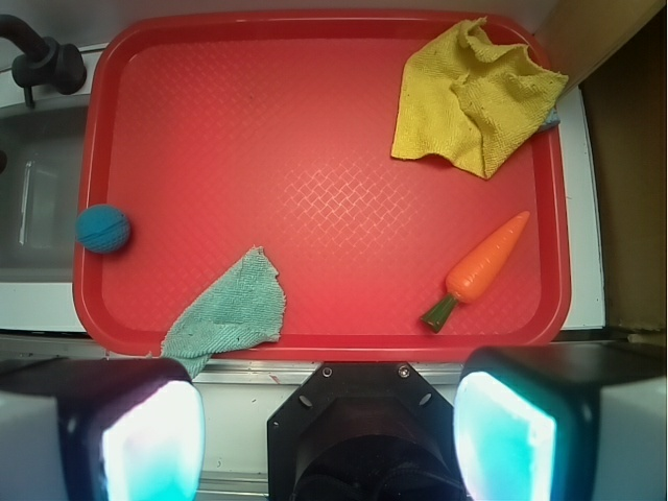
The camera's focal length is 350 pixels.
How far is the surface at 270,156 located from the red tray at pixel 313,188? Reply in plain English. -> Straight-line distance, the surface at 270,156 to the red tray at pixel 313,188: 5 centimetres.
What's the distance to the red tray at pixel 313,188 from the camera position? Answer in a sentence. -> The depth of the red tray at pixel 313,188 is 34 centimetres.
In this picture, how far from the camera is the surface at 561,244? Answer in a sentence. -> From where the picture was taken, the surface at 561,244 is about 31 centimetres away.
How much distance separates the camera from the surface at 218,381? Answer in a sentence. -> The surface at 218,381 is at a depth of 33 centimetres.
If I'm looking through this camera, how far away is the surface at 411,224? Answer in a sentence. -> The depth of the surface at 411,224 is 33 centimetres.
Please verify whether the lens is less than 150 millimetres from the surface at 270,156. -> no
